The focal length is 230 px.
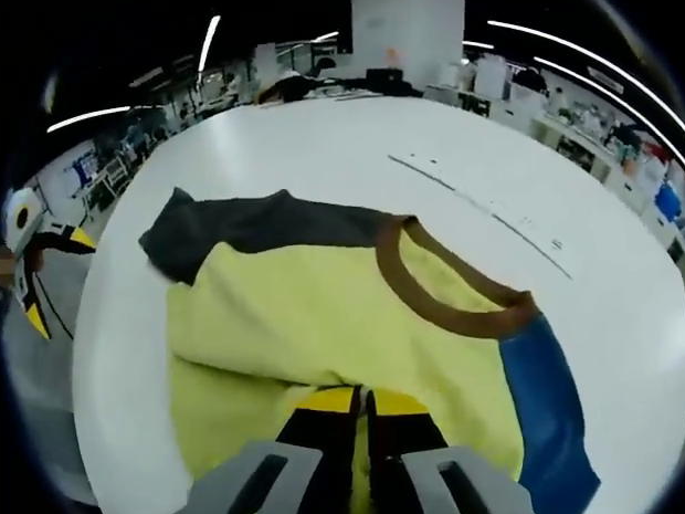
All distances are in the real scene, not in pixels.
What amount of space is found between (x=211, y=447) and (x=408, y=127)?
0.584m

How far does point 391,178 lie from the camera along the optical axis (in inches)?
10.98

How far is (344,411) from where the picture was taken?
77mm

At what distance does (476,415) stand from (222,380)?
15.6cm

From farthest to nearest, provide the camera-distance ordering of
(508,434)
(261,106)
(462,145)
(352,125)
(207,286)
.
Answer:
(261,106)
(352,125)
(462,145)
(207,286)
(508,434)

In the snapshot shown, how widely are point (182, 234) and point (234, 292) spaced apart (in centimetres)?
15.5

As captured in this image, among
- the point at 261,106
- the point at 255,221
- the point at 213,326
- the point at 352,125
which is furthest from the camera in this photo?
the point at 261,106

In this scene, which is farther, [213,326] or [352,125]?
[352,125]

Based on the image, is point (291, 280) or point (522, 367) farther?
point (291, 280)

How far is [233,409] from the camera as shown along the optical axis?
110 millimetres

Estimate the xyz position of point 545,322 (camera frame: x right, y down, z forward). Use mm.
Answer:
(150, 44, 121)

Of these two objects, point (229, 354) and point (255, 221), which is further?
point (255, 221)

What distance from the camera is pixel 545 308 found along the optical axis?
0.136 m

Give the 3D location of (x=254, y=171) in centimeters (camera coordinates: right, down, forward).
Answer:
(-13.9, -13.7, 33.7)

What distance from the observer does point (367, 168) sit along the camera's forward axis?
303mm

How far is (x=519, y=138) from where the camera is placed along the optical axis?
0.477 metres

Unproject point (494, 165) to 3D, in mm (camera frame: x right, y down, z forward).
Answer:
(252, -164, 316)

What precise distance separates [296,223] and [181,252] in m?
0.137

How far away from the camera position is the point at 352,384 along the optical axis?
11.1cm

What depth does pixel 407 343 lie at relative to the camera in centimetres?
13.2

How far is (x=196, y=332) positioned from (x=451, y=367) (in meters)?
0.170

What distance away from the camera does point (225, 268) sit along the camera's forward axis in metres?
0.168

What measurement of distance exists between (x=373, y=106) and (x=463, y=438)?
2.686 ft
